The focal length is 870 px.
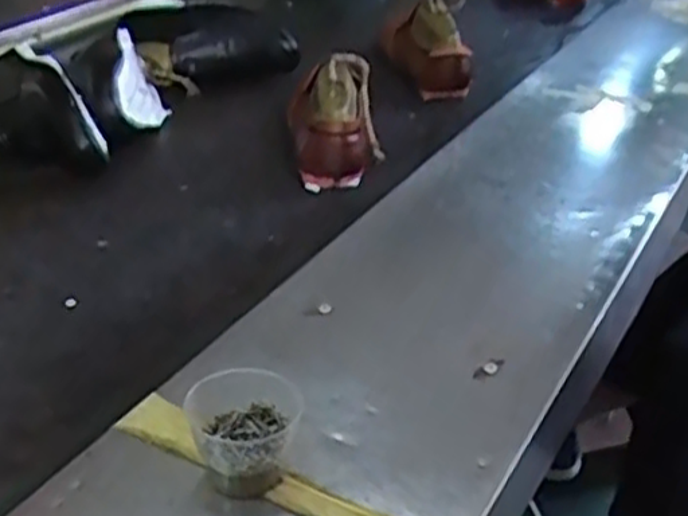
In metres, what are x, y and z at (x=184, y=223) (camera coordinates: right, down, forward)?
(-0.150, -0.032, 0.814)

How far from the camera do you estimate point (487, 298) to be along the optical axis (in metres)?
0.685

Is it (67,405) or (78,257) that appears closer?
(67,405)

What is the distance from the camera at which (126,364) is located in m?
0.658

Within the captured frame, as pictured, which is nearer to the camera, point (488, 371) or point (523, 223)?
point (488, 371)

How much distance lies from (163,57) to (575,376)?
66.9 cm

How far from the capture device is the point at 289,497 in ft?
1.594

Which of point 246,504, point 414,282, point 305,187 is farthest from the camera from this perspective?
point 305,187

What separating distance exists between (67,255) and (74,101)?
0.600 ft

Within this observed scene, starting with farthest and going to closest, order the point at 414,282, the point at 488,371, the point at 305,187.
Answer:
the point at 305,187 > the point at 414,282 > the point at 488,371

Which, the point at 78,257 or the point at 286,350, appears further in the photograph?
the point at 78,257

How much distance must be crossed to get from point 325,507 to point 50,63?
0.655m

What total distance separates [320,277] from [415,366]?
0.113 meters

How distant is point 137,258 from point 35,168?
0.668 ft

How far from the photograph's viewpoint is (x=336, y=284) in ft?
2.215

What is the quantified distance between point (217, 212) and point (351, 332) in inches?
9.79

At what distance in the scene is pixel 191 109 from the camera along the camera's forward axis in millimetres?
1109

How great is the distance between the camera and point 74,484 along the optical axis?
1.615 ft

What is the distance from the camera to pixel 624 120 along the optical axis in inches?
42.77

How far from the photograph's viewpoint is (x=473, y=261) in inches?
28.93

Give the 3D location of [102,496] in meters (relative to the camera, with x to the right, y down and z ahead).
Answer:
(-0.136, 0.134, 0.485)

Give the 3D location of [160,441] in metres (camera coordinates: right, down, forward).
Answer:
(-0.112, 0.112, 0.528)

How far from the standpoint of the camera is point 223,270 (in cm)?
78.2
